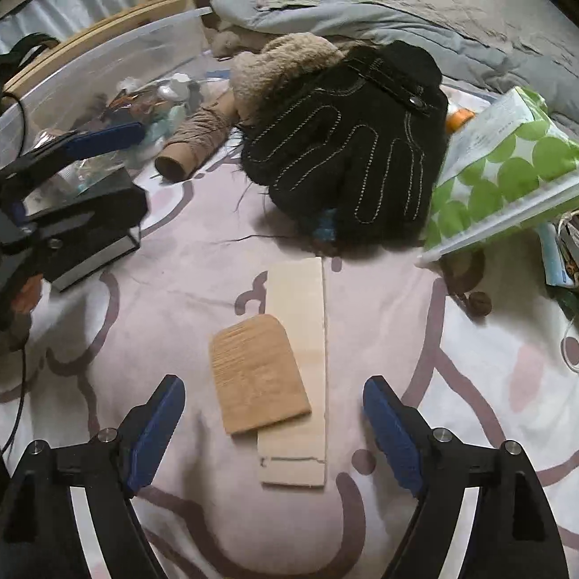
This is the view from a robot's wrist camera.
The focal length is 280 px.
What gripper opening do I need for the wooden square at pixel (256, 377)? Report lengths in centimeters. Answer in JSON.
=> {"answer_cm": 4.4}
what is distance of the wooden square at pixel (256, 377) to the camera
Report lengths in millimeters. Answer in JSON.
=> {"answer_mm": 136}
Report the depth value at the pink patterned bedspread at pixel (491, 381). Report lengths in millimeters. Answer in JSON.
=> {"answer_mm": 119}
